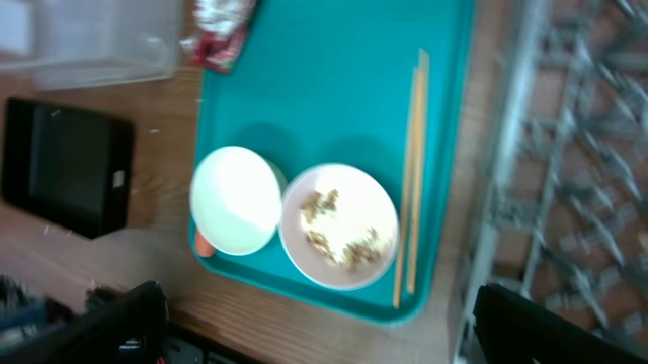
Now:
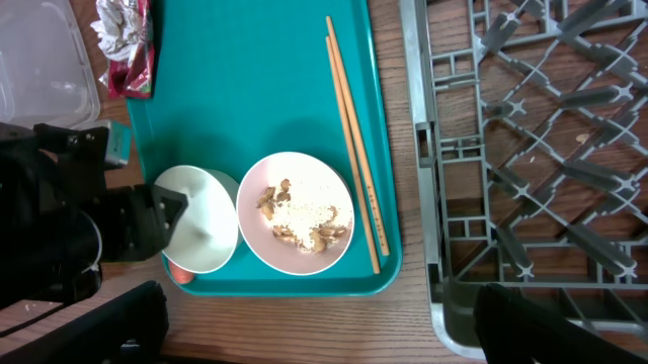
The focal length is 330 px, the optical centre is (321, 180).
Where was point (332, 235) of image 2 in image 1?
[364, 256]
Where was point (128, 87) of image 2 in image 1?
[208, 58]
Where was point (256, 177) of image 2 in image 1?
[309, 180]
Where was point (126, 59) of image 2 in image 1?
[216, 32]
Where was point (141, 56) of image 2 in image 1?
[233, 34]
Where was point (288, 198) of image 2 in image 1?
[333, 209]
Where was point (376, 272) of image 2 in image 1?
[395, 305]
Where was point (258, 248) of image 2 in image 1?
[290, 247]
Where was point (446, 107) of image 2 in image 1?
[515, 170]
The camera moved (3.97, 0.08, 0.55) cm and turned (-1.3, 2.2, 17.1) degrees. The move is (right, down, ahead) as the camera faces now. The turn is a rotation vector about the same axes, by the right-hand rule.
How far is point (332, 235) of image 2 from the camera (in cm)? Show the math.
Same point in image 1: (364, 256)
Lens distortion: small
Corrected for the turn = (364, 256) rotated by (1.3, -2.2, -17.1) degrees = (370, 234)
Parallax in x = 370 − 332 = 38 px
Pixels from centre = 370 − 321 = 49 px
Depth = (focal length × move right − pixels from centre × move ahead) ÷ parallax = (330 × 3.97 − 49 × 0.55) ÷ 38 = (1310.1 − 26.95) ÷ 38 = 1283.15 ÷ 38 = 33.8 cm
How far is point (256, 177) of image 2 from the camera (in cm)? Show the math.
Same point in image 1: (309, 180)
Lens distortion: small
Corrected for the turn = (309, 180) rotated by (1.3, -2.2, -17.1) degrees = (296, 178)
Parallax in x = 296 − 256 = 40 px
Pixels from centre = 296 − 321 = -25 px
Depth = (focal length × move right − pixels from centre × move ahead) ÷ parallax = (330 × 3.97 − (-25) × 0.55) ÷ 40 = (1310.1 − (-13.75)) ÷ 40 = 1323.85 ÷ 40 = 33.1 cm
